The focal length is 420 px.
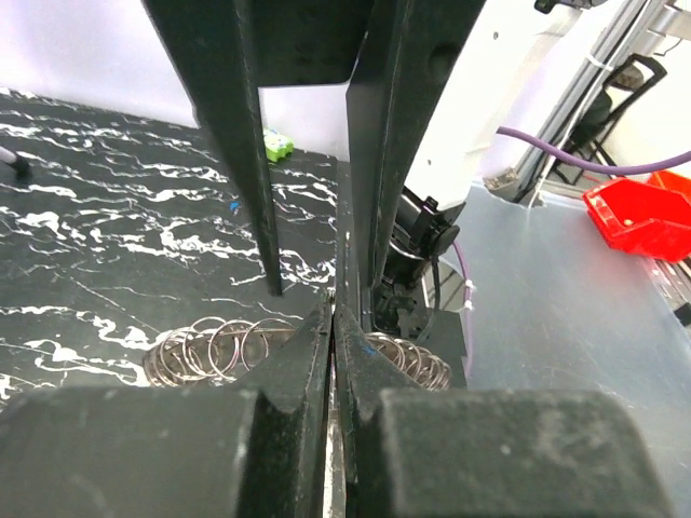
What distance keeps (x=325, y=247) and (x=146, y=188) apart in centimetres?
25.1

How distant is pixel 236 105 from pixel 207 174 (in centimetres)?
53.8

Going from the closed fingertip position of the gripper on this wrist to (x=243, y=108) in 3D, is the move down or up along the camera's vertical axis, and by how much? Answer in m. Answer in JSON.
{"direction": "up", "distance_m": 0.056}

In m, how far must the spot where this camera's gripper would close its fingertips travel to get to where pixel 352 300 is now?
0.364

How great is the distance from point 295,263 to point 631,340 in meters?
0.479

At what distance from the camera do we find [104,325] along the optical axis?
1.357 ft

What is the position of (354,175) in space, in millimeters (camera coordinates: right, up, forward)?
(6, 31, 151)

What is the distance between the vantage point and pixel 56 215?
0.492 meters

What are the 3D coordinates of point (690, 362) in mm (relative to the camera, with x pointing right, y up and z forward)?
(493, -139, 583)

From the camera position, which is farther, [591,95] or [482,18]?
[591,95]

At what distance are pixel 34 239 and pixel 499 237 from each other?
631 mm

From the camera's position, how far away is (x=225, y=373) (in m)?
0.405

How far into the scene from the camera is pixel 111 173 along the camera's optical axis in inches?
22.14

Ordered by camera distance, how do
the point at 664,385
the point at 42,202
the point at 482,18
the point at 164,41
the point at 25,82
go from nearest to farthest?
the point at 164,41
the point at 482,18
the point at 42,202
the point at 664,385
the point at 25,82

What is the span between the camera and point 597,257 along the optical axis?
2.317ft

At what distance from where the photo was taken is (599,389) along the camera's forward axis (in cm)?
51.0

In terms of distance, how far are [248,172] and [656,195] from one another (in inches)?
36.17

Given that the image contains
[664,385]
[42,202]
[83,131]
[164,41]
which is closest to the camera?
[164,41]

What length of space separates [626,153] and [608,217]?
7.062 ft

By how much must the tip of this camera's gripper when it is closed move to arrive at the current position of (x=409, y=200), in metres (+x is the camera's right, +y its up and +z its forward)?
(0.076, 0.082, 0.287)

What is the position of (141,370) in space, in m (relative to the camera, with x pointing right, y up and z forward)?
(-0.183, -0.101, 0.392)

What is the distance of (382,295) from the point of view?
0.520 m

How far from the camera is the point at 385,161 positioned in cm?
12.1

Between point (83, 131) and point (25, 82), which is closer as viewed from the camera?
point (83, 131)

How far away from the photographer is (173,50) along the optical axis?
0.092 m

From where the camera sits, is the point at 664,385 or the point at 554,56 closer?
the point at 664,385

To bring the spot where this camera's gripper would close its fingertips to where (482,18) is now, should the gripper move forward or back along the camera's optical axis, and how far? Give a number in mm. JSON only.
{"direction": "forward", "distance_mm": 185}
